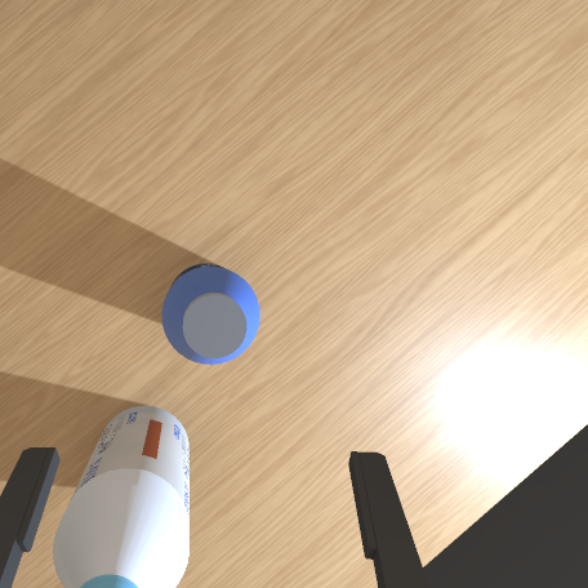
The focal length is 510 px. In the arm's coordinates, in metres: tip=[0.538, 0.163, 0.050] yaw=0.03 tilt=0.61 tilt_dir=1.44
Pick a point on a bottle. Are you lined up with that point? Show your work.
Bottle: at (210, 313)
Spot straight below the gripper: (195, 346)
Gap right in the image ≈ 0.007 m
Gap up in the image ≈ 0.019 m
Image right, in the arm's axes = (cos(yaw), sin(yaw)) = (cos(0.03), sin(0.03)) = (1.000, 0.030)
Image up, in the arm's axes = (-sin(yaw), cos(yaw)) = (-0.030, 1.000)
Move = gap right * image right + gap up * image up = 0.007 * (1.000, 0.030) + 0.019 * (-0.030, 1.000) = (0.006, 0.019) m
Target = tip + move = (0.538, 0.163) + (0.006, 0.019) = (0.544, 0.182) m
Distance to move = sqrt(0.006^2 + 0.019^2) = 0.01992 m
Lined up (within 0.02 m)? 0.01992 < 0.02, so yes
